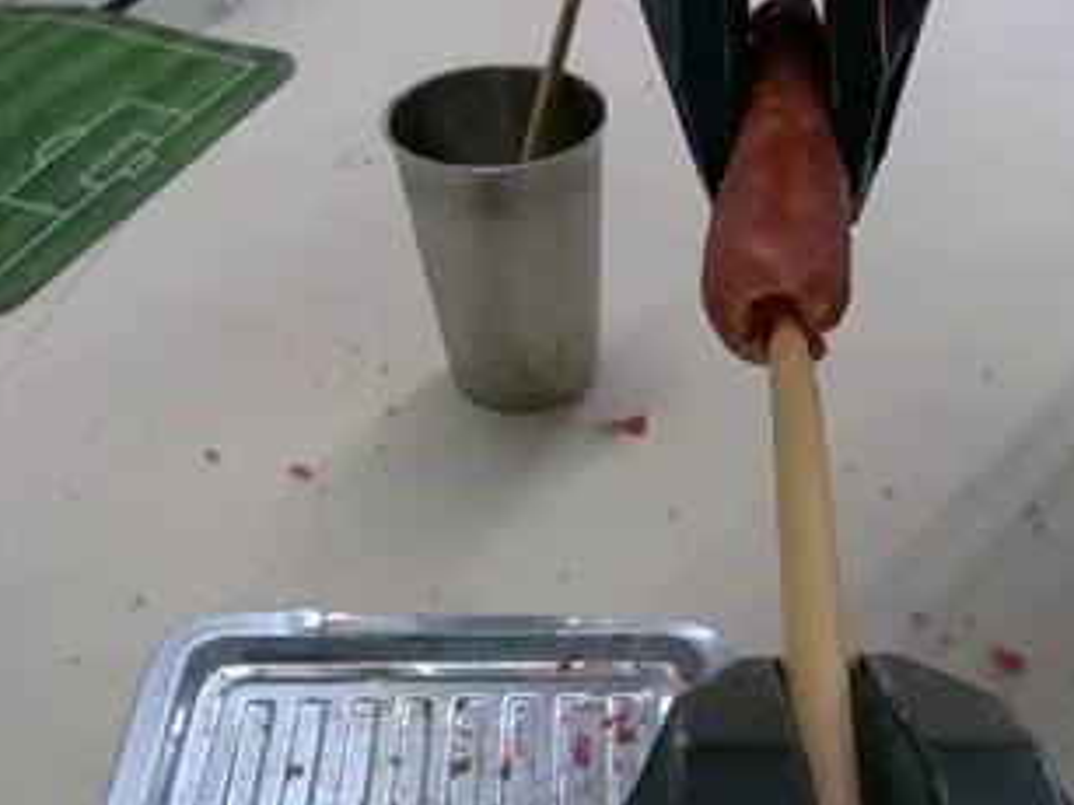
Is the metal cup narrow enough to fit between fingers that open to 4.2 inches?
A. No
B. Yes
B.
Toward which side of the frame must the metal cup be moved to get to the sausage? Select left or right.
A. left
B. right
B.
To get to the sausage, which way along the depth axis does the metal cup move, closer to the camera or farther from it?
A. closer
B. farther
A.
